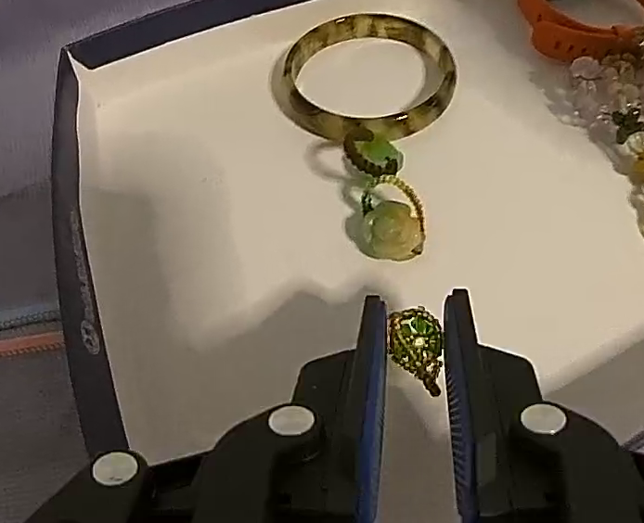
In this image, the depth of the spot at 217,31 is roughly 0.20 m.
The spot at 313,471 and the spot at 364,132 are 0.12 m apart.
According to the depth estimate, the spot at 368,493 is 0.07 m from the camera.
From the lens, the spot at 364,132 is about 0.18 m away.
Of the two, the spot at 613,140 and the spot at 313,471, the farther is the spot at 613,140.
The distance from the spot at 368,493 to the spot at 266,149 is 0.13 m.
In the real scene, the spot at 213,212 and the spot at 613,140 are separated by 0.14 m, point to point.
